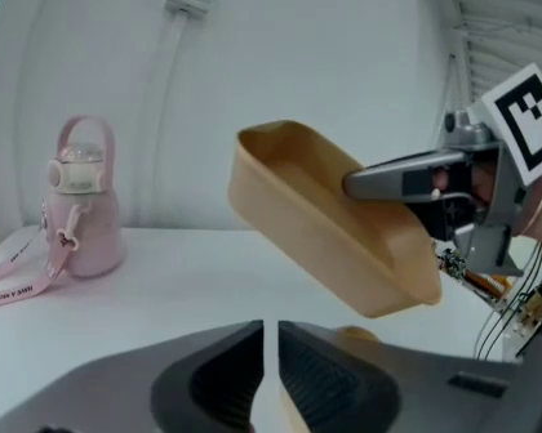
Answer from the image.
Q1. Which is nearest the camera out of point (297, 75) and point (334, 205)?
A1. point (334, 205)

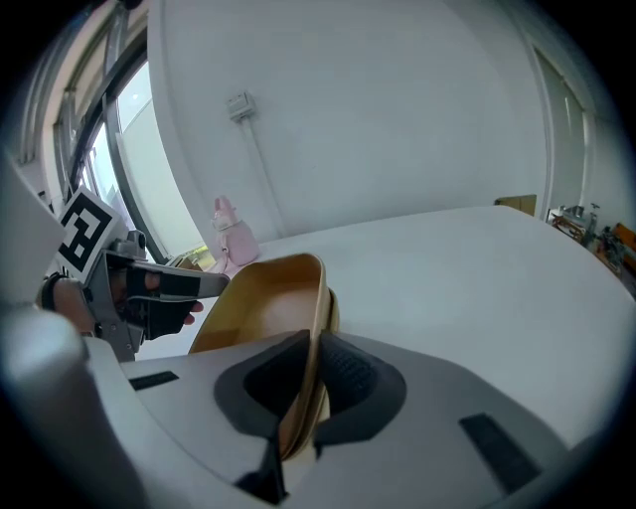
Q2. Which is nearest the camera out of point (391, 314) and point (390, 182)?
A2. point (391, 314)

